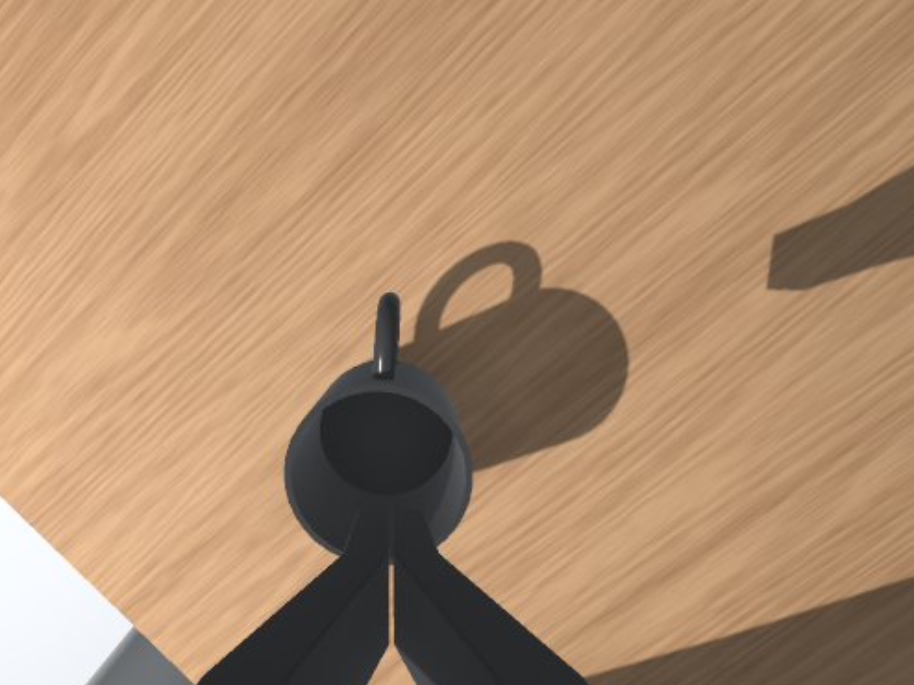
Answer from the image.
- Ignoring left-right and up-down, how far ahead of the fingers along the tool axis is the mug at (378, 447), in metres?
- 0.173 m.
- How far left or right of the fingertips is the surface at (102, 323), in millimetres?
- Left by 161 mm.
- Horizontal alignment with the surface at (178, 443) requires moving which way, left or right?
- Left.
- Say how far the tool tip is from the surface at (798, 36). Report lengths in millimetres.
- 319 mm.
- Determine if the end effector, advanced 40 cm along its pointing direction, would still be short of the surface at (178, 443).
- Nope.
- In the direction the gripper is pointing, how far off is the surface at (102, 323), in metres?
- 0.184 m.
